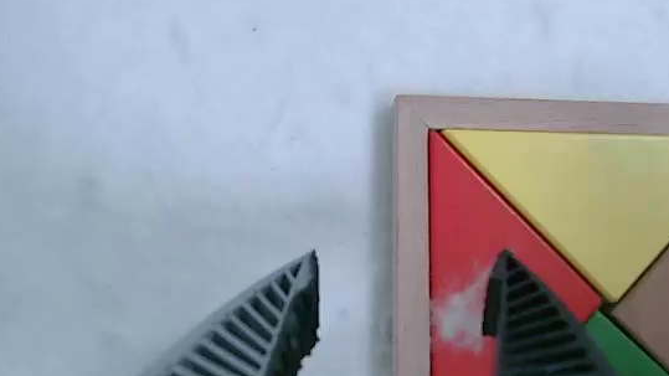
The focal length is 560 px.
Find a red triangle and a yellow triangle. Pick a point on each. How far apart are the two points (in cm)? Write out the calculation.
Red triangle: at (475, 225), depth: about 15.9 cm
Yellow triangle: at (611, 197), depth: about 16.2 cm
Gap across the image: about 4.0 cm
Depth gap = 16.2 - 15.9 = 0.3 cm
Total distance = sqrt(gap across the image^2 + depth gap^2) = sqrt(4.0^2 + 0.3^2) = 4.0 cm
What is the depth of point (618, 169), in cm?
16.4
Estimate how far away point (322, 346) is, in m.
0.16
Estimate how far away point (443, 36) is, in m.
0.18
